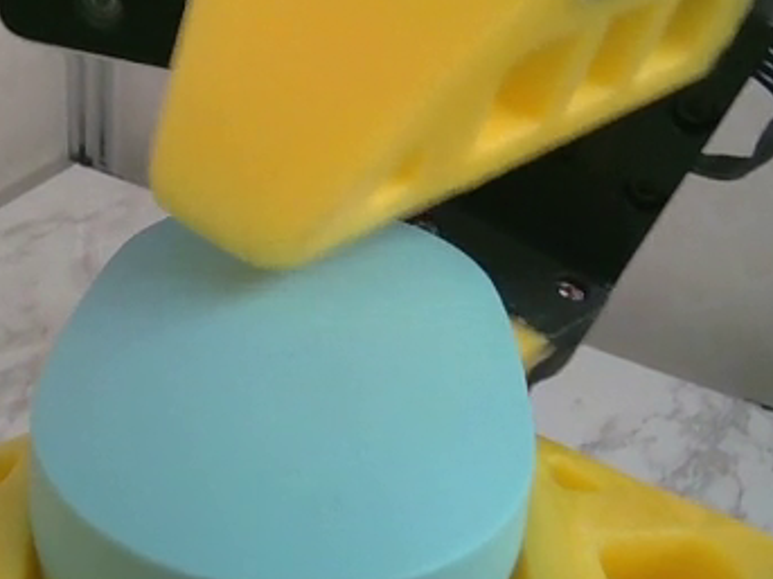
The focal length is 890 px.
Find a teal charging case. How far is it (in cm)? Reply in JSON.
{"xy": [282, 465], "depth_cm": 5.9}
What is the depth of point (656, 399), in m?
0.633
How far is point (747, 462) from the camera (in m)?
0.585
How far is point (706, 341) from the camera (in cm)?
71.0
